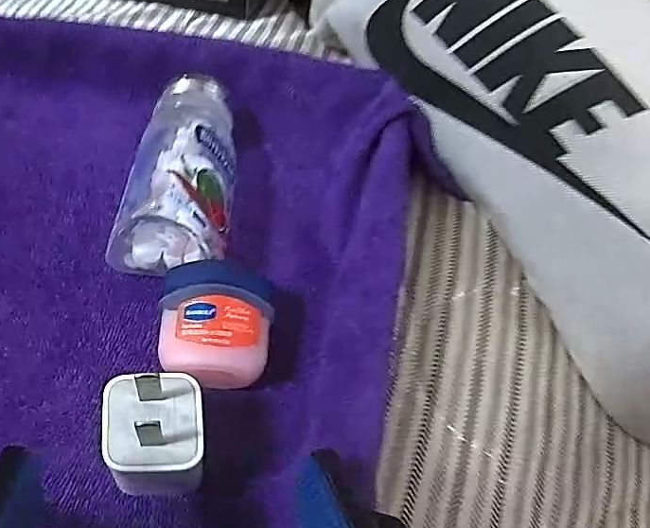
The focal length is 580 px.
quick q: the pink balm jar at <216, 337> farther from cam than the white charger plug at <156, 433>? Yep.
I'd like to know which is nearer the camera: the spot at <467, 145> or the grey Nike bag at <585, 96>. grey Nike bag at <585, 96>
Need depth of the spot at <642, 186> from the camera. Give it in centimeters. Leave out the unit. 16.1
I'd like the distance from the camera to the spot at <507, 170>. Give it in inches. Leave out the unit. 8.1
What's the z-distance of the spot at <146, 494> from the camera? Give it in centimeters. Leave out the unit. 15.1
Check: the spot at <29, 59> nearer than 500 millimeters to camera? Yep.
